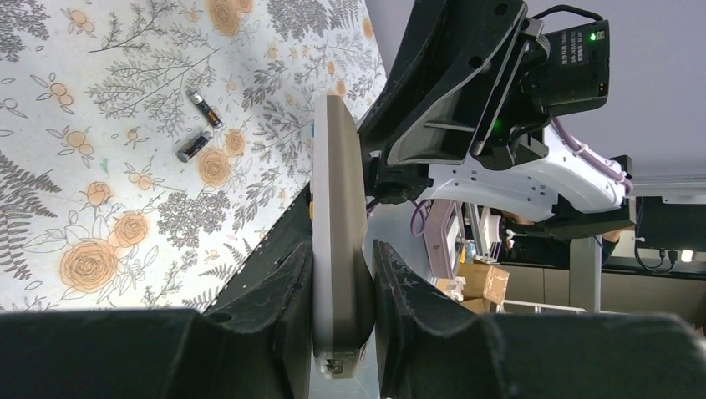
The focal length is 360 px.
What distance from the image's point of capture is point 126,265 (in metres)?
0.305

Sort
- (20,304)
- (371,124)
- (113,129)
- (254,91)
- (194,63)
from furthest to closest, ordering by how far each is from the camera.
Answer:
(254,91), (194,63), (113,129), (20,304), (371,124)

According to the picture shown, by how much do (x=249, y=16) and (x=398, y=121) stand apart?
0.318 metres

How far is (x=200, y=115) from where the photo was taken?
14.58 inches

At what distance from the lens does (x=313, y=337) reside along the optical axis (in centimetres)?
11.0

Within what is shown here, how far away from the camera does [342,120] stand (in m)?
0.167

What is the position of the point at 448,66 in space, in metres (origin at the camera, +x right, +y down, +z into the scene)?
(0.061, -0.085, 0.228)

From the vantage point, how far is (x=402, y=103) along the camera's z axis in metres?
0.212

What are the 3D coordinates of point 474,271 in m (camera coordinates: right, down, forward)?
(1.154, 0.688, 3.399)

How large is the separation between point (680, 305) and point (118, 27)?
4867 millimetres

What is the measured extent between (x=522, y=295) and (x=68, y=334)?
189.88 inches

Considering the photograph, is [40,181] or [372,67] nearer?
[40,181]

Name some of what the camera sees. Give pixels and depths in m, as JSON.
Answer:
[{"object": "remote", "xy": [337, 166], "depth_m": 0.148}]

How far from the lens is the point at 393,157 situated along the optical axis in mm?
196

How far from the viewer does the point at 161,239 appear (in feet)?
1.090

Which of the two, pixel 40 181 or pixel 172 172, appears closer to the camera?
pixel 40 181

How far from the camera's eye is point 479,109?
0.227 meters

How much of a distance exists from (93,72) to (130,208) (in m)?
0.113
